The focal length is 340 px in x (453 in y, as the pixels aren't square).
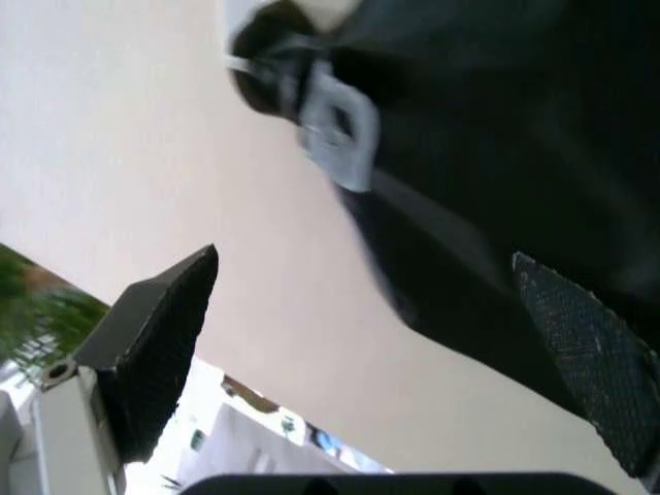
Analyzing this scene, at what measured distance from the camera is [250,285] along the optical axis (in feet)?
1.510

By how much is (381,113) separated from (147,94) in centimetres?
26.0

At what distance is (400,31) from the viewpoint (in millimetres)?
194

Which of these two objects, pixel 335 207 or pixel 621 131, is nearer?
pixel 621 131

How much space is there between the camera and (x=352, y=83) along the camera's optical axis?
0.714 feet

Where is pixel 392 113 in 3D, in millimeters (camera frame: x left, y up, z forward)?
(-43, 67, 218)

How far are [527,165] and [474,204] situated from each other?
38 mm

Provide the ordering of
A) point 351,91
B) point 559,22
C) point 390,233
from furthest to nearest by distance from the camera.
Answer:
1. point 390,233
2. point 351,91
3. point 559,22

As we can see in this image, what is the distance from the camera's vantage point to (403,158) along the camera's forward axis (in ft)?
0.763

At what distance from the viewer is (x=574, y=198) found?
19.9cm

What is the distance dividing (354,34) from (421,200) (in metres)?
0.098

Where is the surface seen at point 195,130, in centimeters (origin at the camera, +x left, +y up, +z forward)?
(13.7, 9.4, 34.8)

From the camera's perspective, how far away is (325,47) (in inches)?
8.49

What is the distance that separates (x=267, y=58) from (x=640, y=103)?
21.1 centimetres

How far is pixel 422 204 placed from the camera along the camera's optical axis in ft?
0.814

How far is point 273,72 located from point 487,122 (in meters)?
0.142

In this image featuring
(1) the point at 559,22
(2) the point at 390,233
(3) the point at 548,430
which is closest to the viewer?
(1) the point at 559,22

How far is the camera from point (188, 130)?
1.155 feet

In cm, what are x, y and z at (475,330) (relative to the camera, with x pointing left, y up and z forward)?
(-13.7, -5.5, 30.6)

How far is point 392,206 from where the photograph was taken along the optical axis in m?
0.260

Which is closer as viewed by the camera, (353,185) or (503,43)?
(503,43)

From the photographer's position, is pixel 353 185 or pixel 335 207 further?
pixel 335 207

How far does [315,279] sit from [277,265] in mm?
49
